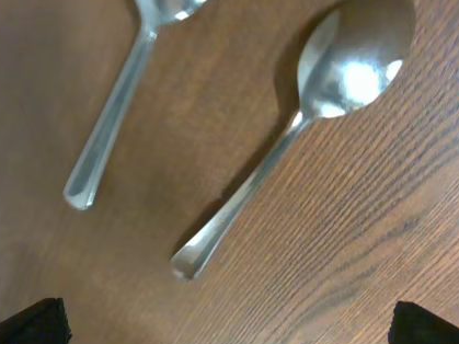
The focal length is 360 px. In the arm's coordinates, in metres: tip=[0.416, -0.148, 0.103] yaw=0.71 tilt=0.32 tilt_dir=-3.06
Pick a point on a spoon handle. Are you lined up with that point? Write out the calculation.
Spoon handle: at (83, 181)
Going straight down, the gripper lands at: (277, 203)
Offset right in the picture: about -0.124 m
Offset up in the picture: about 0.005 m
Picture right, in the arm's axes = (cos(yaw), sin(yaw)) = (cos(0.71), sin(0.71)) = (0.758, 0.652)
Picture up, in the arm's axes = (-sin(yaw), cos(yaw)) = (-0.652, 0.758)
Move = offset right * picture right + offset up * picture up = -0.124 * (0.758, 0.652) + 0.005 * (-0.652, 0.758) = (-0.097, -0.077) m
Target = tip + move = (0.416, -0.148) + (-0.097, -0.077) = (0.319, -0.225) m
Length of the move = sqrt((-0.097)^2 + (-0.077)^2) = 0.124 m
Lined up (within 0.02 m)? 0.124 >= 0.02, so no
